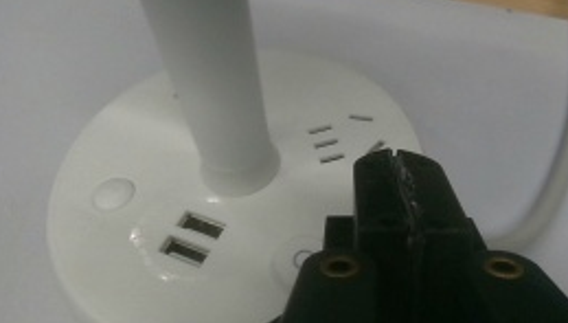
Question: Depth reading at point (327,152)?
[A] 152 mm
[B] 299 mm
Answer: A

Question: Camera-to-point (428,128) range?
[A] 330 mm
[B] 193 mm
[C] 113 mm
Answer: B

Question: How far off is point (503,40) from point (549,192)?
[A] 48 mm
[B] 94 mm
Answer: B

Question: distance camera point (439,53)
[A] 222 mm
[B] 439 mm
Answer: A

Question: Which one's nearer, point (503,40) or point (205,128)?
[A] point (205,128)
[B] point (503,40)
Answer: A

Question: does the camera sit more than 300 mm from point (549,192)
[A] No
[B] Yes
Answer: A

